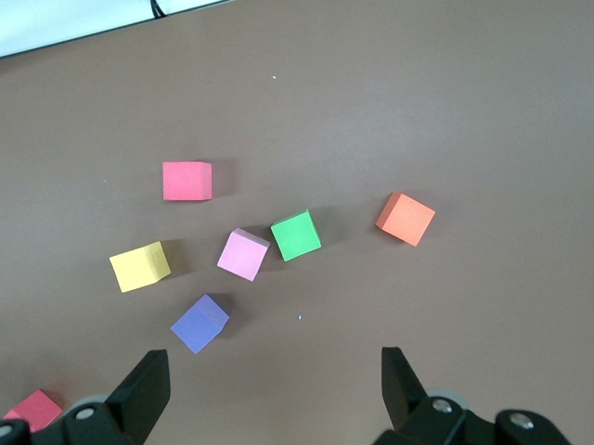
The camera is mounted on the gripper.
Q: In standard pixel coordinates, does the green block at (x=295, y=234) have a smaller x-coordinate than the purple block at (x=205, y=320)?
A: No.
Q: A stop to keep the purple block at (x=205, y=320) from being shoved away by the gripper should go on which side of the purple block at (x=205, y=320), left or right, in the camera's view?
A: Left.
